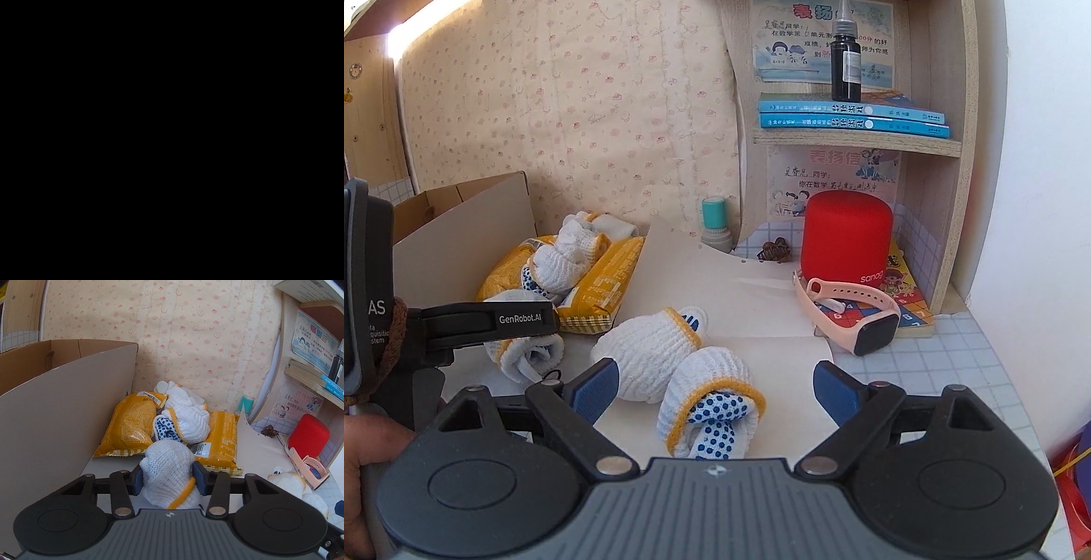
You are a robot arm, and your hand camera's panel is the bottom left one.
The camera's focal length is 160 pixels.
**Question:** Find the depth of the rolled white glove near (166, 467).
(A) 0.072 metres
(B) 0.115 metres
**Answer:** (B)

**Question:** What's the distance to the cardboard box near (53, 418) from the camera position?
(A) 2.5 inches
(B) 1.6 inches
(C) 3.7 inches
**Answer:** (C)

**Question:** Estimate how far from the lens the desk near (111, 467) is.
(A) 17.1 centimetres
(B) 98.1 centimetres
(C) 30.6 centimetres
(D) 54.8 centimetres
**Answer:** (A)

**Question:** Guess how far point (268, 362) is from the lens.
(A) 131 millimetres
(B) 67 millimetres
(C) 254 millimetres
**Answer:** (C)

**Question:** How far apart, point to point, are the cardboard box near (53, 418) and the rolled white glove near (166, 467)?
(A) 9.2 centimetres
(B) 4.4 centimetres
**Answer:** (A)

